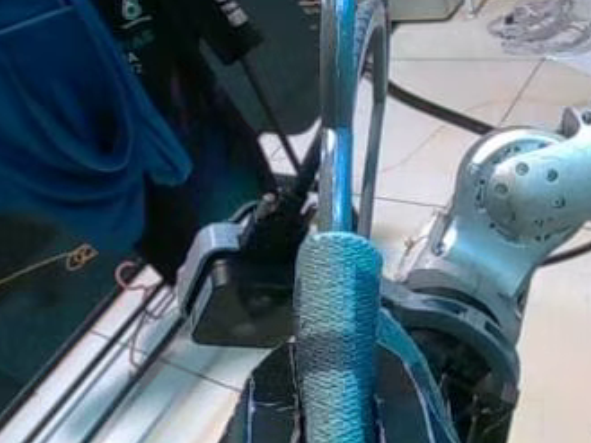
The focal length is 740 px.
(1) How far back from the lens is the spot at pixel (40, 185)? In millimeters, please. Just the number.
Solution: 1010
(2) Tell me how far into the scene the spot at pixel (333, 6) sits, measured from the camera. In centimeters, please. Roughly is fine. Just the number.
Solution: 9
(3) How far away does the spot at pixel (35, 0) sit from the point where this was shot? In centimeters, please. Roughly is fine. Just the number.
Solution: 90
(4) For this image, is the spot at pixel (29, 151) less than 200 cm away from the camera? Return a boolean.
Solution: True
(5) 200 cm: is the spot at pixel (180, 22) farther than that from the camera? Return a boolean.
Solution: False
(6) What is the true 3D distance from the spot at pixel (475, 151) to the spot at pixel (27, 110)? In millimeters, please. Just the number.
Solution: 752
